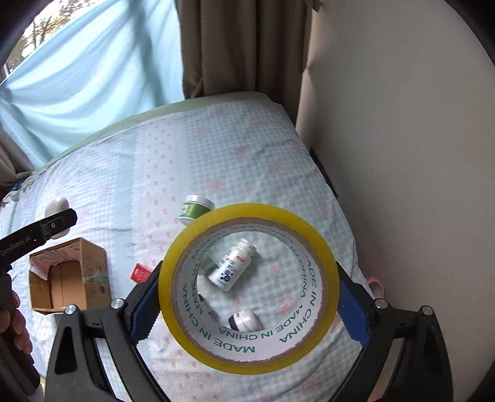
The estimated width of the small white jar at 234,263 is 4.9 cm.
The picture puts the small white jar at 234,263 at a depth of 35.2 cm.
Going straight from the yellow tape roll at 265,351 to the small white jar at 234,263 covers 26.7 cm.
